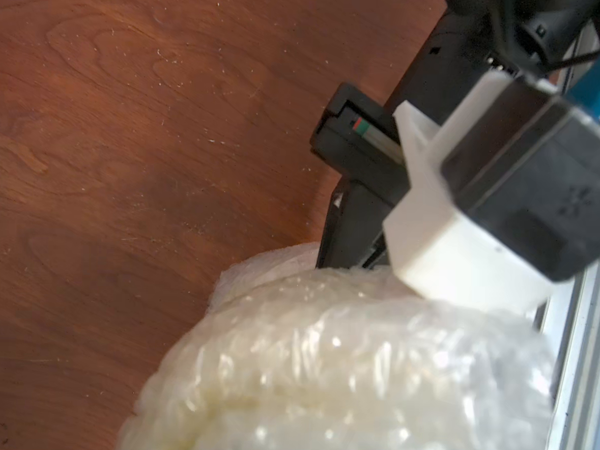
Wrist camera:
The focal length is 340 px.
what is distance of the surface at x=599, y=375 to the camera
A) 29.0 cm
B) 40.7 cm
A
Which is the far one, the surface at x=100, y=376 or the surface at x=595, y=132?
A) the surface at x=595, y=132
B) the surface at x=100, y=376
B
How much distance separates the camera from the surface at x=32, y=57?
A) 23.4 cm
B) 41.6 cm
A
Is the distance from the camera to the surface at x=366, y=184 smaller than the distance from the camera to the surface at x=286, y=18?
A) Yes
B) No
A
